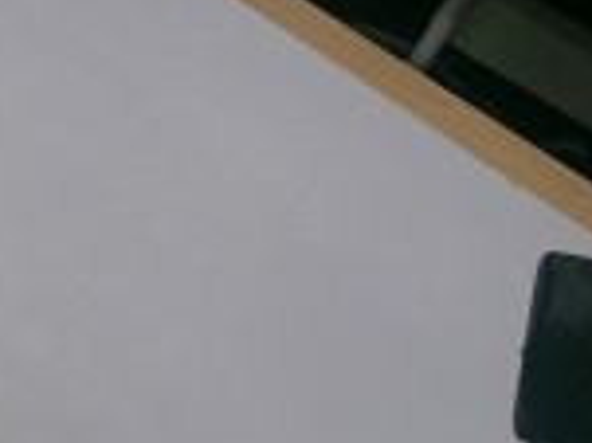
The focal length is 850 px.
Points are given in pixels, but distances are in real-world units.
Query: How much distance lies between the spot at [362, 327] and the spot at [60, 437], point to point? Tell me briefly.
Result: Approximately 0.122 meters.
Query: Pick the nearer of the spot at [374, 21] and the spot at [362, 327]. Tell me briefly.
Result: The spot at [362, 327] is nearer.
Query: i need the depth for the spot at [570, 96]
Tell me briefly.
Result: Depth: 1.771 meters.
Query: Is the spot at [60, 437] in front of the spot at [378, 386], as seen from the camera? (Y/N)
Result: Y.
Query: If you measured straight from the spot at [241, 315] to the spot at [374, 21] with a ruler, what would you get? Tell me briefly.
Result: Best guess: 1.630 meters.
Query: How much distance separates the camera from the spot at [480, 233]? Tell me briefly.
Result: It's 0.381 meters away.
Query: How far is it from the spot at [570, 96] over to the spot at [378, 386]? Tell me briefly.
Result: My estimate is 1.591 meters.
